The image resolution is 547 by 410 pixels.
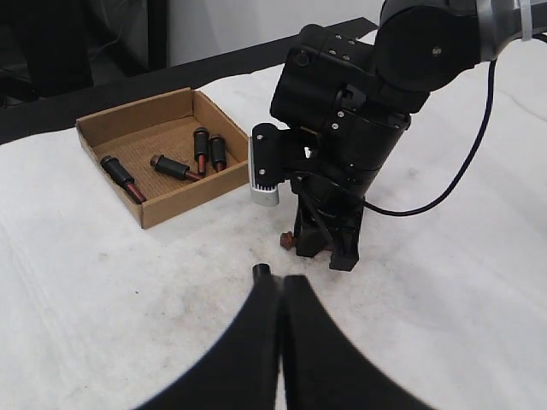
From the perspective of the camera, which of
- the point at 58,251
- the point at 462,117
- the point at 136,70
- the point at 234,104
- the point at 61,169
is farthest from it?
the point at 136,70

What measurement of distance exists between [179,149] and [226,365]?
47.9 cm

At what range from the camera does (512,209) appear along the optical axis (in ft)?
1.84

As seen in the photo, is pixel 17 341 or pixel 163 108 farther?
pixel 163 108

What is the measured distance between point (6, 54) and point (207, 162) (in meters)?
1.67

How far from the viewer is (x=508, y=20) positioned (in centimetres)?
26.1

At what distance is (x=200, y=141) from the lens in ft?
1.73

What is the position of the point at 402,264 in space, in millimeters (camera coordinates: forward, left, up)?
(466, -142, -86)

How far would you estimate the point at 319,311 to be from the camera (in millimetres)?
94

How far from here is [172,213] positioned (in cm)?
45.2

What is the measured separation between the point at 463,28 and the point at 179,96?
38.1 centimetres

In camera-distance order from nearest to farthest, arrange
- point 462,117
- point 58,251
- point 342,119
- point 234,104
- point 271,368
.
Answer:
point 271,368
point 342,119
point 58,251
point 234,104
point 462,117

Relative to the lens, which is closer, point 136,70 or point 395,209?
point 395,209

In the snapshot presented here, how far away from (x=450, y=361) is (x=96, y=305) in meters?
0.33

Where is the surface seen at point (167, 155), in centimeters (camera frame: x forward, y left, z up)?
(52.2, 13.2, 3.9)

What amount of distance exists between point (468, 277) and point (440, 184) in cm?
14.6

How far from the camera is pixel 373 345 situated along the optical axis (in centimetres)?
39.4

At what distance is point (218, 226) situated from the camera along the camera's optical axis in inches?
18.11

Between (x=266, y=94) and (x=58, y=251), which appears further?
(x=266, y=94)

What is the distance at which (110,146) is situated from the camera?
1.690ft

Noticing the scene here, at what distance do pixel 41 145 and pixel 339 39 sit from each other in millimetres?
376

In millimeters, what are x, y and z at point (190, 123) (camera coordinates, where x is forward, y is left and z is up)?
(572, 114, 86)

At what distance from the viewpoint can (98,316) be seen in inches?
14.54
